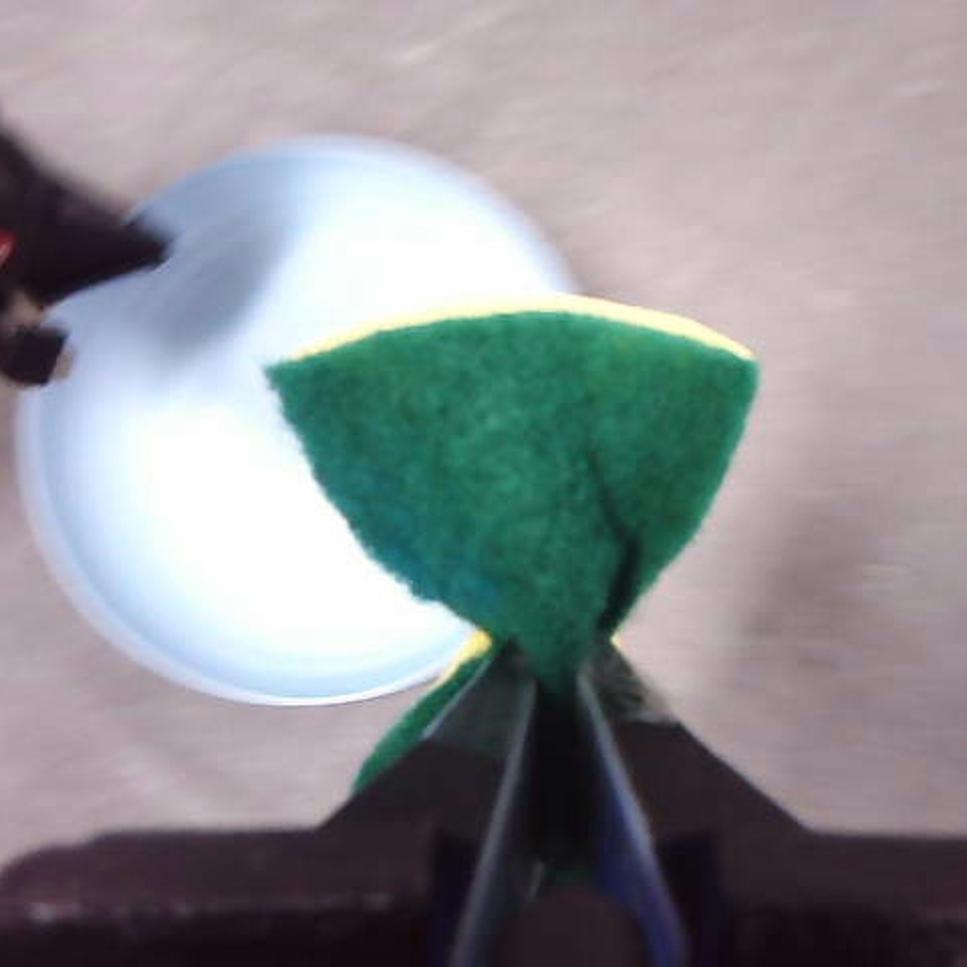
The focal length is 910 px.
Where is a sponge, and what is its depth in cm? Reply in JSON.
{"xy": [524, 458], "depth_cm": 12.0}
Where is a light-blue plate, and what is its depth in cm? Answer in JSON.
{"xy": [188, 528], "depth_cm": 36.0}
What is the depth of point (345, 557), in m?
0.356
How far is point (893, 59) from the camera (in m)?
0.470
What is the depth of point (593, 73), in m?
0.467
